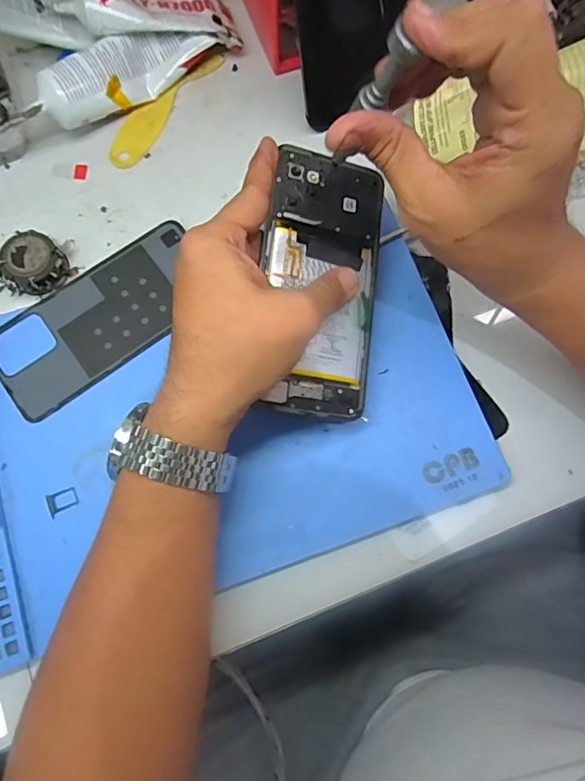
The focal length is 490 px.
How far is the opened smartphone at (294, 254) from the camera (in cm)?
30.4
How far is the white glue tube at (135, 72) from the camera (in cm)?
37.1
